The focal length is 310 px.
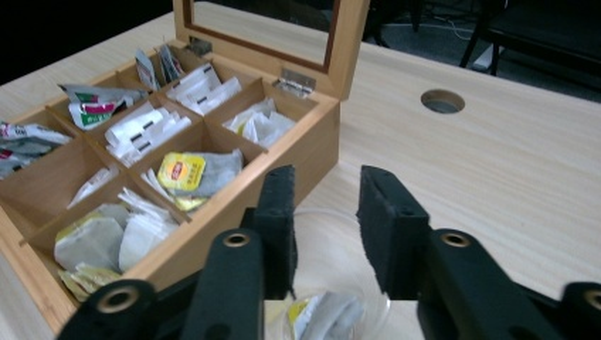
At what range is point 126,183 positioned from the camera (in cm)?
21.4

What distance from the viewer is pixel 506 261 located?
227mm

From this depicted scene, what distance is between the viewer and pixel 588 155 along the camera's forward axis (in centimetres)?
29.4

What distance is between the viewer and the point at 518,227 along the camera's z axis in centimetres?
24.6

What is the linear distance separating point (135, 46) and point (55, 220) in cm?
42.9

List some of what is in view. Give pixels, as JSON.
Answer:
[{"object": "tea bag", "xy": [322, 315]}]

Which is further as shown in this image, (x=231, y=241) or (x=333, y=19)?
(x=333, y=19)

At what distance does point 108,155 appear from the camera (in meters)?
0.23

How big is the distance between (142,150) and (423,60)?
380 millimetres

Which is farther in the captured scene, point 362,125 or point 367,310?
point 362,125

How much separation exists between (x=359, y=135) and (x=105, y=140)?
0.24 metres

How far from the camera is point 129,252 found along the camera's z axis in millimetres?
195

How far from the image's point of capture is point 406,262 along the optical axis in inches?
2.96

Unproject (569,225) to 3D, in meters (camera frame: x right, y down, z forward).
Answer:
(0.215, 0.045, 0.244)

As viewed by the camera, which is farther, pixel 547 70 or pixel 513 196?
pixel 547 70

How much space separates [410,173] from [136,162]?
0.23 m

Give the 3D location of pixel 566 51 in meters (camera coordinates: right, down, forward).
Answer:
(0.721, -0.319, 0.829)

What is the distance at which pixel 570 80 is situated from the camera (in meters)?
1.32
